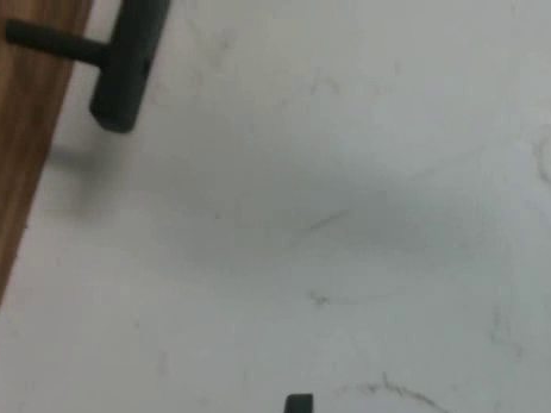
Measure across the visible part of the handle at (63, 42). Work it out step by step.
Physical size ≈ 5.6 cm
Edge pixels: (5, 26), (150, 68)
Apparent size = sqrt((150 - 5)^2 + (68 - 26)^2) = 151 px
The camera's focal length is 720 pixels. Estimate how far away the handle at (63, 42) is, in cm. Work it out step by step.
Depth = focal length * physical size / apparent size = 720 * 5.6 / 151 = 26.7 cm
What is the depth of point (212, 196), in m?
0.344
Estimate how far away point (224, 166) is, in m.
0.346
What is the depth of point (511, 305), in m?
0.342
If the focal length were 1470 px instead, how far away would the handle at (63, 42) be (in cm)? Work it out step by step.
Depth = focal length * physical size / apparent size = 1470 * 5.6 / 151 = 54.5 cm
